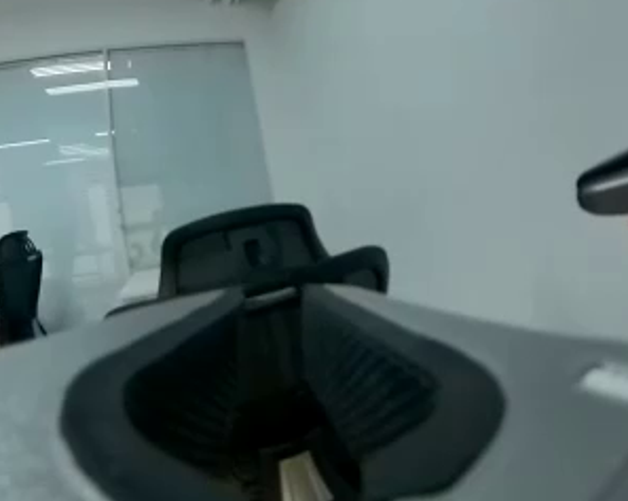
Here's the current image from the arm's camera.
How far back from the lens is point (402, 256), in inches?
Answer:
It's 70.5 inches away.
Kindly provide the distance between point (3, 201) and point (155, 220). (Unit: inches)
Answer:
roughly 52.1 inches
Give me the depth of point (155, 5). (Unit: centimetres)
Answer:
Depth: 213.8 centimetres.
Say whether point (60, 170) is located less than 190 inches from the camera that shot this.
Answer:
Yes.
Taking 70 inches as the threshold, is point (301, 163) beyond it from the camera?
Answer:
Yes.
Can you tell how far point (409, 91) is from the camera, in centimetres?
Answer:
136.4 centimetres or so.
